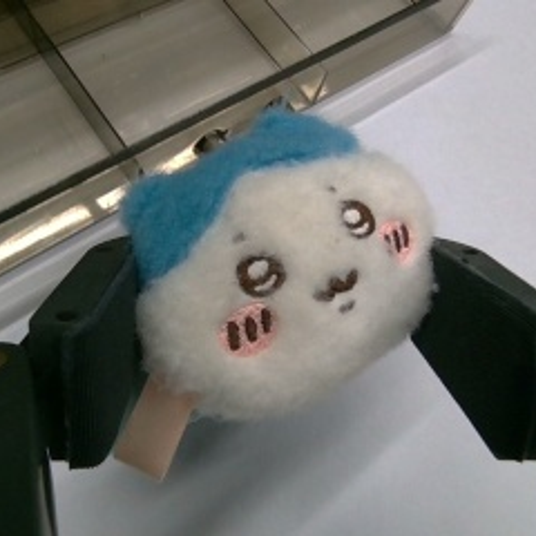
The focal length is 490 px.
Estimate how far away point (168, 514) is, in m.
0.126
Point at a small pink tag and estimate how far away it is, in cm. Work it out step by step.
Location: (146, 447)
Opposite edges: (137, 468), (172, 393)
Size in the image = √((172 − 137)² + (468 − 393)²) = 83 px
True size ≈ 1.6 cm
Depth = focal length × true size ÷ size in the image = 490 × 1.6 ÷ 83 = 9.4 cm
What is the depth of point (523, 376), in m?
0.075
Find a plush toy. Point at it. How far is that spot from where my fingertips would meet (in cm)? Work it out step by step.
Where the fingertips would meet: pixel (294, 296), depth ≈ 11.2 cm
Plush toy: pixel (280, 233), depth ≈ 8.3 cm
Forward = object depth − fingertip depth = 8.3 − 11.2 = -2.9 cm
Right of the fingertips ≈ -0.5 cm
Down from the fingertips ≈ -1.2 cm
Total distance = √(forward² + right² + down²) = √((-2.9)² + (-0.5)² + (-1.2)²) = 3.2 cm
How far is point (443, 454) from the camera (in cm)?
14.0
